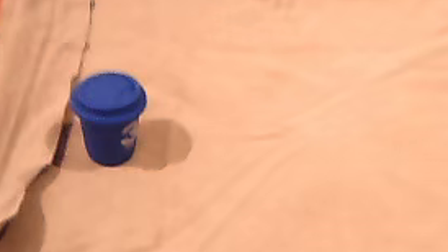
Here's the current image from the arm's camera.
**Question:** With pixel columns counted from the left edge, is the coffee cup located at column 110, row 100's column minus the centre column negative or positive?
**Answer:** negative

**Question:** In a left-to-right mirrored copy of this picture, which half holds the part of the beige cloth located at column 367, row 113: right or left?
**Answer:** left

**Question:** If I add a logo on one half, which half keeps it off the coffee cup, left or right?
**Answer:** right

